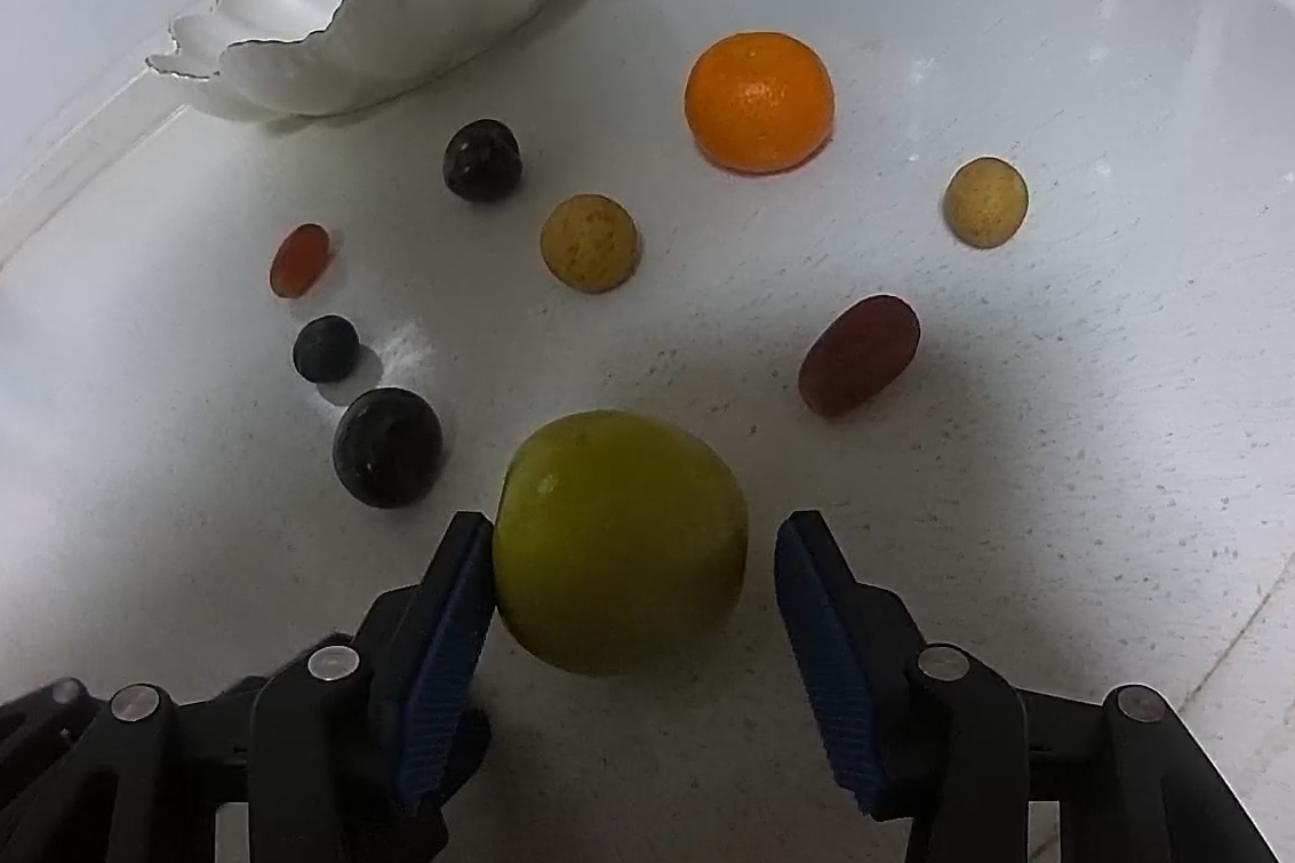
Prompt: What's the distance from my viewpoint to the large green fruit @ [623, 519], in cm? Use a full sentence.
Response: The camera sees the large green fruit @ [623, 519] at a depth of 10.3 centimeters.

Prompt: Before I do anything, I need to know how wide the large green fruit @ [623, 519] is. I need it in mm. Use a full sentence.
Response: Edge to edge, the large green fruit @ [623, 519] spans 41 millimeters.

